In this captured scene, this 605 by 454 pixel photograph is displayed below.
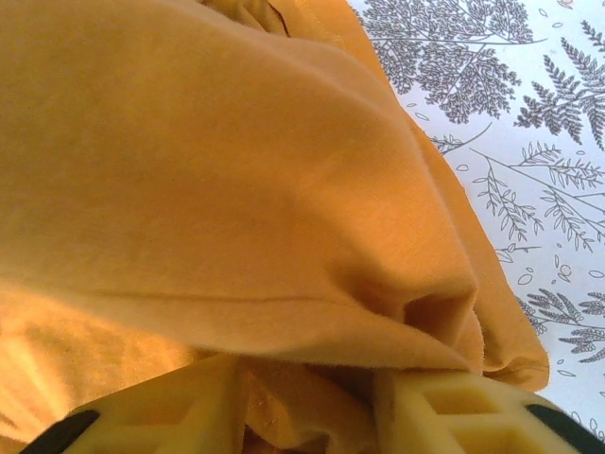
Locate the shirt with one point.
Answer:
(209,170)

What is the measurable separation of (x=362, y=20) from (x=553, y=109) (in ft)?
0.43

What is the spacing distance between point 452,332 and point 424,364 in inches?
0.61

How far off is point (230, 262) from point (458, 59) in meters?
0.23

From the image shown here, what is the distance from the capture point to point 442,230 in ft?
0.24

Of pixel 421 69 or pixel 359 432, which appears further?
pixel 421 69

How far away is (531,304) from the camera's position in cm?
19.6

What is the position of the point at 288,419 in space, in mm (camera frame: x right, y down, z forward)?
(-4, 43, 82)

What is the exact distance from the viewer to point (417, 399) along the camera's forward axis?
0.07 m

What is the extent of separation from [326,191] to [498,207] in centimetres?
17.4

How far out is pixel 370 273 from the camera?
0.245 ft

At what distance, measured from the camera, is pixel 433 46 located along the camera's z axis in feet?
0.76

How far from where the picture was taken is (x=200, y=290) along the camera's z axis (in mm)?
65

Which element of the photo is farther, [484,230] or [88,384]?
[484,230]

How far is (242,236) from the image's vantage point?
67mm

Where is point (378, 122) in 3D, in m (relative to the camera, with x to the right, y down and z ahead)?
(0.013, -0.019, 0.067)

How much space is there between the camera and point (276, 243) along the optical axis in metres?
0.07

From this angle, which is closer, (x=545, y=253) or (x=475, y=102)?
(x=545, y=253)
